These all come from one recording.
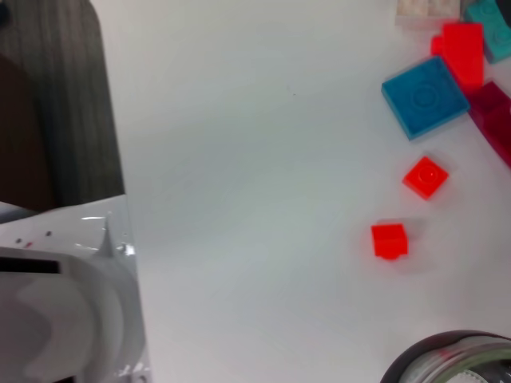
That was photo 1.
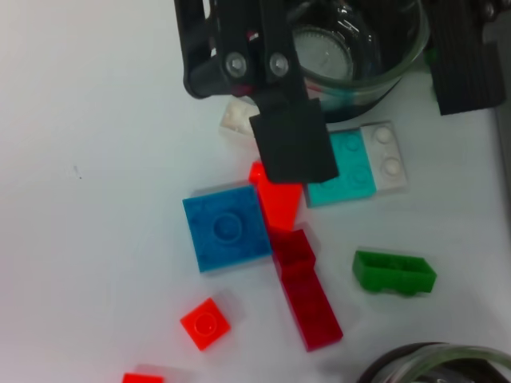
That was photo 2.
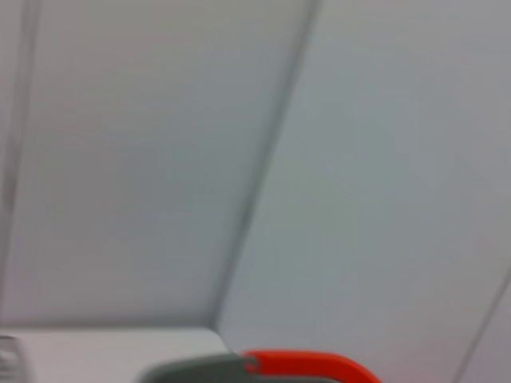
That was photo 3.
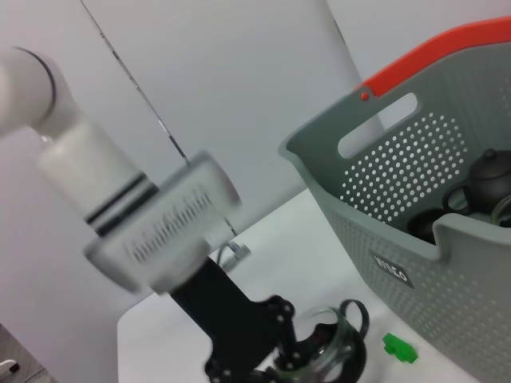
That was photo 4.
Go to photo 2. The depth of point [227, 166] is 0.220 metres.
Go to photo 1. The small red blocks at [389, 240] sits 0.233 metres from the camera.
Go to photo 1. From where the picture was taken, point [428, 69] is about 0.245 metres away.
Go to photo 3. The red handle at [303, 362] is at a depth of 0.486 metres.
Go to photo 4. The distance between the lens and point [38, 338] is 0.788 metres.
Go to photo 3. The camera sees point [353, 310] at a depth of 0.598 metres.
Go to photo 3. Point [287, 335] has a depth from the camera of 0.693 metres.
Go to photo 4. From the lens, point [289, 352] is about 0.399 metres away.
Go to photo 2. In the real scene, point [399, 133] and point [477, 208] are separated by 0.051 metres, point to point.
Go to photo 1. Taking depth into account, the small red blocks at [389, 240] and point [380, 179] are 0.034 metres apart.
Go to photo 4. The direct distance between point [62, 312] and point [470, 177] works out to 0.640 metres.
